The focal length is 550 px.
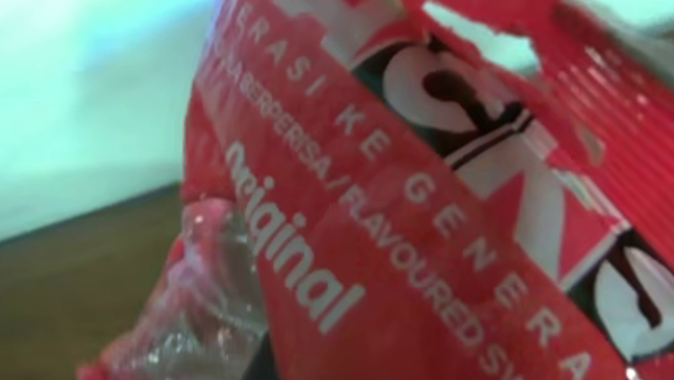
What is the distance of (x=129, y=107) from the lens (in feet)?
0.908

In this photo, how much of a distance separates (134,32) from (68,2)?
0.027 meters

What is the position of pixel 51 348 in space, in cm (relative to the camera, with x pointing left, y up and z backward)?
(19.0, -10.5, -37.5)

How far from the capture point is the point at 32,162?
33.6 cm

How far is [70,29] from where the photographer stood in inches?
8.53

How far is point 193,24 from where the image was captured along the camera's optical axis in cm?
21.6

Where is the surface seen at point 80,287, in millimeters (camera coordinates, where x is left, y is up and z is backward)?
(172, -65, -375)

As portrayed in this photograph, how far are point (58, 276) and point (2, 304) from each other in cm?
7.0

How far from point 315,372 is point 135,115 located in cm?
25.9

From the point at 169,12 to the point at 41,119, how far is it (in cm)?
12.2

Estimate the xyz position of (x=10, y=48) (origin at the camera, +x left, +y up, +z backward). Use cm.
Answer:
(13.6, 5.9, -22.8)

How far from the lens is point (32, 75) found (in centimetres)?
24.8

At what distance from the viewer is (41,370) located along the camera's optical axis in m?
0.374

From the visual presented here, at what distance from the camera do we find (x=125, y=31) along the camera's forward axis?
0.718 ft

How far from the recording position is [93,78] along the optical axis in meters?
0.251

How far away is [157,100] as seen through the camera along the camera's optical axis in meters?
0.273
